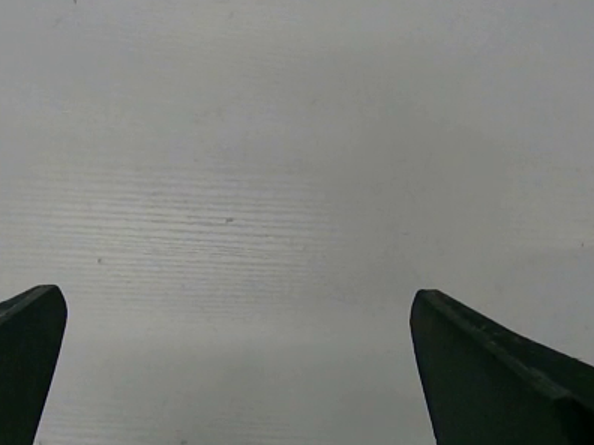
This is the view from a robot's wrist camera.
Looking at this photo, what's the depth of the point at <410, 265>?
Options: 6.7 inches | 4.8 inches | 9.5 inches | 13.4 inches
13.4 inches
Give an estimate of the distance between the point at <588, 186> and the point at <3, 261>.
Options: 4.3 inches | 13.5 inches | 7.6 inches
13.5 inches
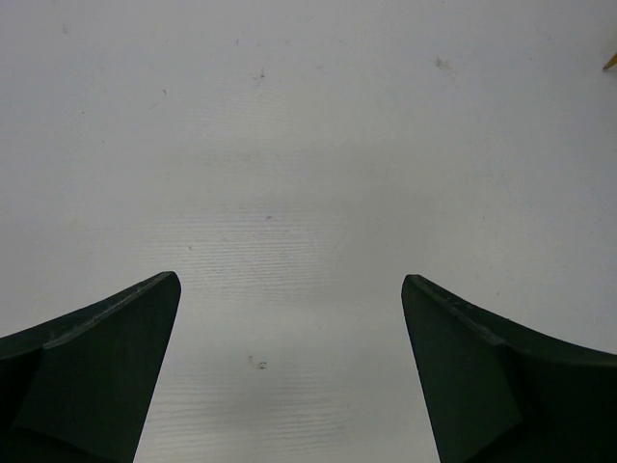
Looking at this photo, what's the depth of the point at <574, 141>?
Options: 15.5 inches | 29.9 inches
15.5 inches
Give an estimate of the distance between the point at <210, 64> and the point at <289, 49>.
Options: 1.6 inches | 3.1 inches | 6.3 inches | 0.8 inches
3.1 inches
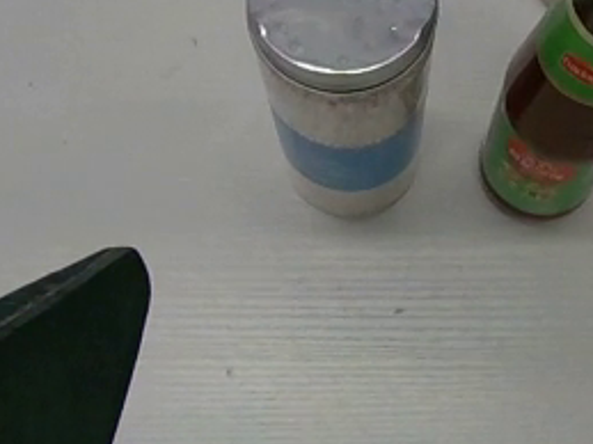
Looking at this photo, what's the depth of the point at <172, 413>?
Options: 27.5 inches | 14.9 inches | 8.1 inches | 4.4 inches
14.9 inches
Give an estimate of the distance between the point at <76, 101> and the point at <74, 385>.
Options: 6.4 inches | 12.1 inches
12.1 inches
